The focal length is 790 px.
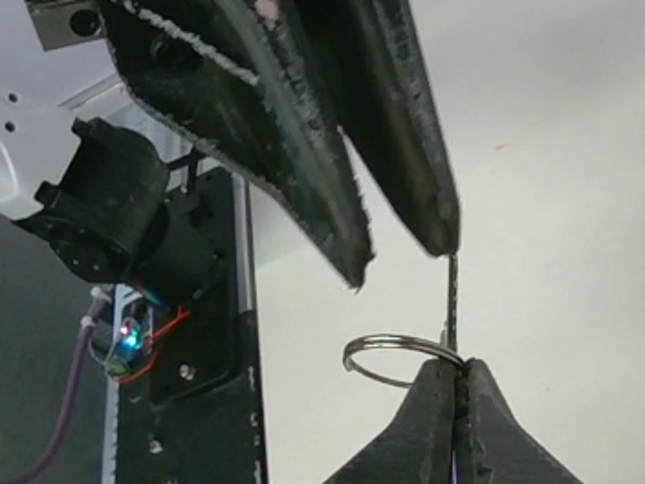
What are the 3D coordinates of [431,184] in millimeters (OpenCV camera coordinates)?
(19, -10, 133)

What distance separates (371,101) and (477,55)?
19.00 inches

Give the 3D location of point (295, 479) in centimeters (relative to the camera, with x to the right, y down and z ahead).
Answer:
(-1.5, 14.5, 48.7)

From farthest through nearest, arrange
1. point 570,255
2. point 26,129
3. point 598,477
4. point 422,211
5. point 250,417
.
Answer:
point 250,417, point 26,129, point 570,255, point 598,477, point 422,211

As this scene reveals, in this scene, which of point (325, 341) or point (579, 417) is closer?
point (579, 417)

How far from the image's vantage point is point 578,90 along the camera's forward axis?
0.522 m

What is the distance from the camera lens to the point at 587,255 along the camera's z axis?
1.482 ft

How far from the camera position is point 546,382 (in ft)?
1.397

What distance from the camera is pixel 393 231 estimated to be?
1.794ft

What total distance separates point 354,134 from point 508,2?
505 mm

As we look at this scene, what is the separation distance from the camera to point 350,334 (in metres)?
0.521

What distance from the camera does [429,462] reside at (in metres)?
0.093

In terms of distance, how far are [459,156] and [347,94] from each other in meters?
0.418

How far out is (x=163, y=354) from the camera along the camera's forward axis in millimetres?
597

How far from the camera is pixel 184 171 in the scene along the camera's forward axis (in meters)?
0.698

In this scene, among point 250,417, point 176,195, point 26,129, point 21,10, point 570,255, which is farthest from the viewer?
point 21,10

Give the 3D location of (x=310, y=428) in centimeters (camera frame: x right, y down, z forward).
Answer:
(-0.6, 11.7, 50.1)

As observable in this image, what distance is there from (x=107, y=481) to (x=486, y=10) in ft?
1.451

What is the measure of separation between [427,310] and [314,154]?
0.377 metres

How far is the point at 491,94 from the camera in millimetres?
562

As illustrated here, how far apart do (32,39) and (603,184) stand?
590mm

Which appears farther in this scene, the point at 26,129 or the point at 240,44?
the point at 26,129

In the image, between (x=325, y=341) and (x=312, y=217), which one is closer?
(x=312, y=217)
